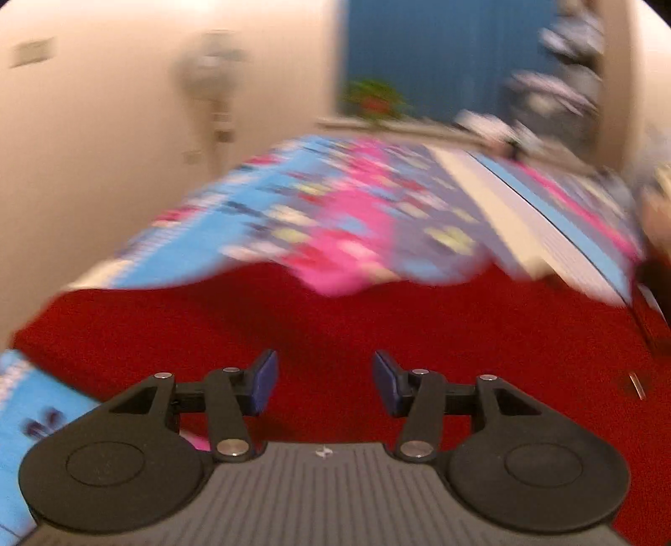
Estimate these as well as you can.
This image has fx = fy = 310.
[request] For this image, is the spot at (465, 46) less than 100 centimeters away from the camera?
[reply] no
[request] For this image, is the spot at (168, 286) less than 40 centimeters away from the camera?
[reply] yes
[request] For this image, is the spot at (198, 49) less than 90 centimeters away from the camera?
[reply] no
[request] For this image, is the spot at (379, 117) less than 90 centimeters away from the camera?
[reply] no
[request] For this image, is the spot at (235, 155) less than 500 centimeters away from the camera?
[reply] yes
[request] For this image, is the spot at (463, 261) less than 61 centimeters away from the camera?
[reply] yes
